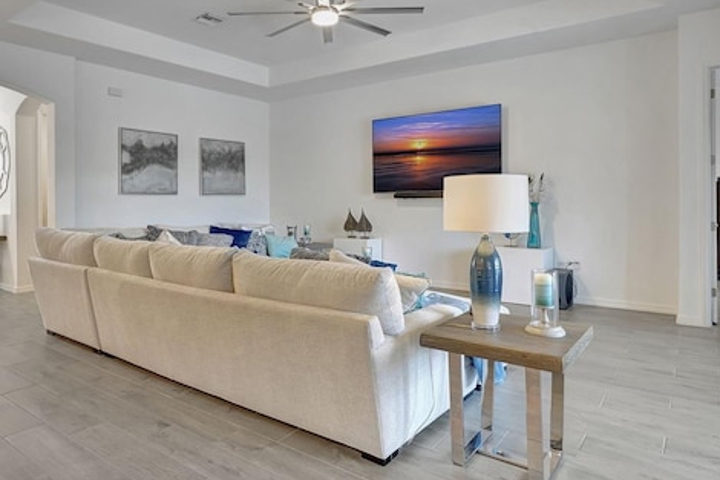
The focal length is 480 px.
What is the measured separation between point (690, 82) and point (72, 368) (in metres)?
5.57

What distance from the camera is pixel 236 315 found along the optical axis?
8.26 feet

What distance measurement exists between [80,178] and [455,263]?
4.71 metres

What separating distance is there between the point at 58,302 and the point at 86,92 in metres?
3.00

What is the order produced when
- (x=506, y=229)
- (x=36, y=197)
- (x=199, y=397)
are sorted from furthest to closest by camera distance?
(x=36, y=197) > (x=199, y=397) > (x=506, y=229)

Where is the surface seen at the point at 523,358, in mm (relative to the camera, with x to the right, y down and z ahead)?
(620, 446, 1907)

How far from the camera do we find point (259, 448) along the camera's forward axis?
233 cm

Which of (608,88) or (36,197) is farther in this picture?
(36,197)

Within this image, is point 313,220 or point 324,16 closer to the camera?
point 324,16

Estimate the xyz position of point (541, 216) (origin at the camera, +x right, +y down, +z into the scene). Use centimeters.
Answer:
(206, -27, 559)

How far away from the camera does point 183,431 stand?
2.49 meters

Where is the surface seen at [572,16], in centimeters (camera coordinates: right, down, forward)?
(200, -212, 452)

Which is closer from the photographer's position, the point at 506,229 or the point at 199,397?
the point at 506,229

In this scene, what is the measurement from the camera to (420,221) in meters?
6.52

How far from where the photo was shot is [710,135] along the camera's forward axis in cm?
442

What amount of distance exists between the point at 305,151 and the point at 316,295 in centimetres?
561

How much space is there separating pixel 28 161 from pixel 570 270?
679 cm

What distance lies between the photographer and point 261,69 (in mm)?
6746

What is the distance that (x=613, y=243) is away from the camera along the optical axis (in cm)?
522

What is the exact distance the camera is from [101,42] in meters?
4.93

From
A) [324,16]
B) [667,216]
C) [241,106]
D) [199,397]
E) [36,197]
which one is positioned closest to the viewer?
[199,397]

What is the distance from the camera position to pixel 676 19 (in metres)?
4.41

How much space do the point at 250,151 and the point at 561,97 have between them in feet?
15.3
